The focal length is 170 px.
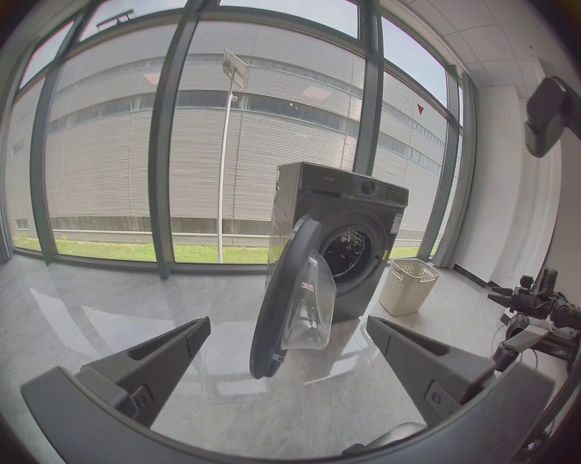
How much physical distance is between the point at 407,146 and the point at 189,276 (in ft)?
7.38

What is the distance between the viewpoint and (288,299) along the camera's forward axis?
268 mm

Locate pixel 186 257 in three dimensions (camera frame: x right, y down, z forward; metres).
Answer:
(-0.821, 0.202, 1.171)

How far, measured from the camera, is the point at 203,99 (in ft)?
2.77

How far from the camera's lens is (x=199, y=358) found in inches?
22.48

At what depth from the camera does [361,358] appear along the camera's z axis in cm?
69.0

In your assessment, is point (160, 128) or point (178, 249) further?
point (178, 249)

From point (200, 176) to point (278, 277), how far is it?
106.3cm

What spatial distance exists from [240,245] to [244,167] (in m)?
0.59

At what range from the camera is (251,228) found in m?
1.25

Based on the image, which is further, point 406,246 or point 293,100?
point 406,246

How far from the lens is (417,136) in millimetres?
1329

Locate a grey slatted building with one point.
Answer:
[105,169]

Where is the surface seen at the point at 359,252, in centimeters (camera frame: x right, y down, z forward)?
(36.4, 10.9, 85.0)

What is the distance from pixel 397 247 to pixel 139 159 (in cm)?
259.2

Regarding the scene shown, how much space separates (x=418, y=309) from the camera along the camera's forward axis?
103.3 centimetres

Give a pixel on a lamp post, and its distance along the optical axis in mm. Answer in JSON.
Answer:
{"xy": [222, 169], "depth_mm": 1046}

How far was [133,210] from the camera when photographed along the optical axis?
921 millimetres

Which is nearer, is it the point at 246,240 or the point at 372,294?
the point at 372,294
